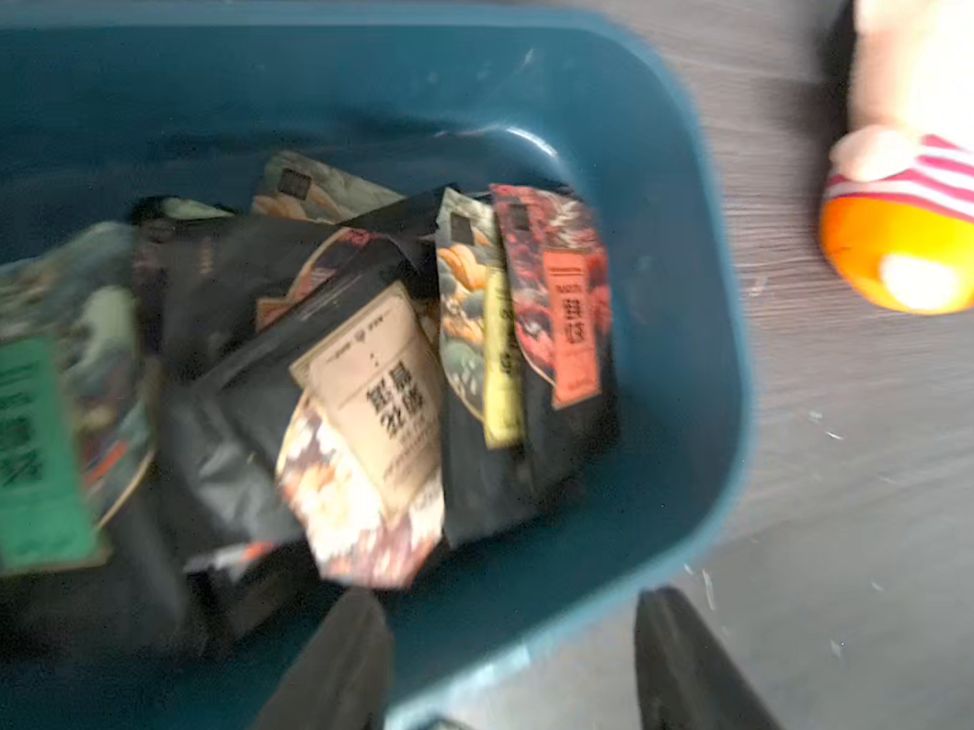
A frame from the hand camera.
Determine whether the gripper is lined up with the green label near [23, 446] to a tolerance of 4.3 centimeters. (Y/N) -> N
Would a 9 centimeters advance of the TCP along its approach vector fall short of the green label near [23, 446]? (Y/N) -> N
